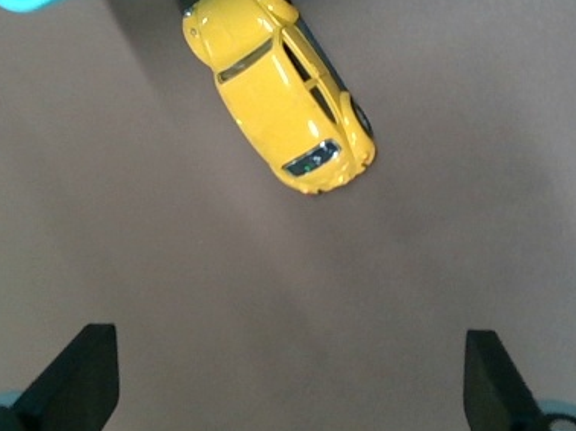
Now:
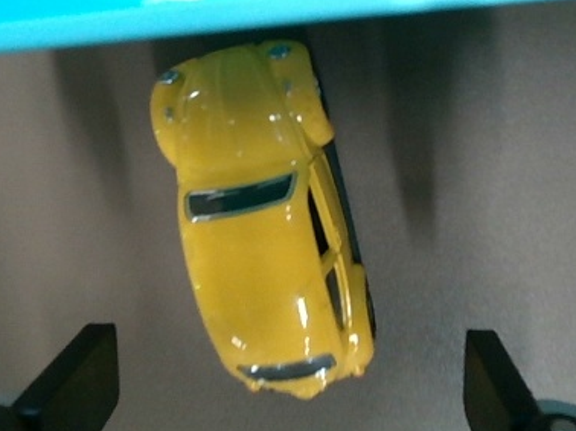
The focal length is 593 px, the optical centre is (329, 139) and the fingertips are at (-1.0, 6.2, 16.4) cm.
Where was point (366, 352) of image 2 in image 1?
[367, 144]
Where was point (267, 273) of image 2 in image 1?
[273, 97]
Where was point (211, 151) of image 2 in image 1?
[222, 43]
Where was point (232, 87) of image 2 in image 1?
[223, 2]
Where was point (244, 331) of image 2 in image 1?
[274, 137]
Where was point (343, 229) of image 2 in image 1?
[321, 66]
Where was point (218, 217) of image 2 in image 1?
[236, 76]
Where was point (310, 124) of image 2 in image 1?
[275, 7]
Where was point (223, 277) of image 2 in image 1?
[250, 109]
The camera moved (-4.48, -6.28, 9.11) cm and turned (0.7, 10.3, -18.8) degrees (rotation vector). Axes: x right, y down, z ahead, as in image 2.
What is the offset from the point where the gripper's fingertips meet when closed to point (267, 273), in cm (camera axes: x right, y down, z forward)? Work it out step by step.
In image 1: (273, 97)
Lens distortion: small
Without the rotation = (273, 97) rotated by (-0.7, -10.3, 18.8) degrees = (181, 69)
Disparity in y = 69 − 273 = -204 px
Pixels from centre = 69 − 139 = -70 px
Depth = (focal length × move down − pixels from centre × move ahead) / disparity = (593 × (-6.28) − (-70) × 9.11) / (-204) = (-3724.04 − (-637.7)) / (-204) = -3086.34 / (-204) = 15.1 cm
Right of the camera = (x − centre x) × depth / focal length = (267 − 329) × 15.1 / 593 = -1.6 cm
Down from the camera = (y − centre y) × depth / focal length = (273 − 139) × 15.1 / 593 = 3.4 cm
From the fingertips = (right, down, depth) − fingertips = (-1.6, 3.4, 15.1) − (-1.0, 6.2, 16.4) = (-0.6, -2.8, -1.3) cm
Between the fingers? no
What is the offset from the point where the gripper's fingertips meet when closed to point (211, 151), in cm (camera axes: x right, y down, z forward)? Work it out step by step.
In image 1: (222, 43)
Lens distortion: small
Without the rotation = (222, 43) rotated by (-0.7, -10.3, 18.8) degrees = (147, -2)
Disparity in y = -2 − 151 = -153 px
Pixels from centre = -2 − 139 = -141 px
Depth = (focal length × move down − pixels from centre × move ahead) / disparity = (593 × (-6.28) − (-141) × 9.11) / (-153) = (-3724.04 − (-1284.51)) / (-153) = -2439.53 / (-153) = 15.9 cm
Right of the camera = (x − centre x) × depth / focal length = (211 − 329) × 15.9 / 593 = -3.2 cm
Down from the camera = (y − centre y) × depth / focal length = (151 − 139) × 15.9 / 593 = 0.3 cm
From the fingertips = (right, down, depth) − fingertips = (-3.2, 0.3, 15.9) − (-1.0, 6.2, 16.4) = (-2.2, -5.9, -0.5) cm
Between the fingers? no
